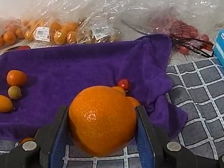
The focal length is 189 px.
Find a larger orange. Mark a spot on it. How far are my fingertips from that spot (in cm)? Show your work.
Where the fingertips would meet: pixel (103, 115), depth ≈ 12.9 cm
Larger orange: pixel (102, 121), depth ≈ 9.4 cm
Forward = object depth - fingertip depth = 9.4 - 12.9 = -3.5 cm
Right of the fingertips ≈ -0.1 cm
Down from the fingertips ≈ -0.6 cm
Straight-line distance = √(forward² + right² + down²) = √((-3.5)² + (-0.1)² + (-0.6)²) = 3.6 cm
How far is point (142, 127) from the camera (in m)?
0.093
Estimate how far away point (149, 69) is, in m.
0.330
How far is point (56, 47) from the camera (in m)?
0.408
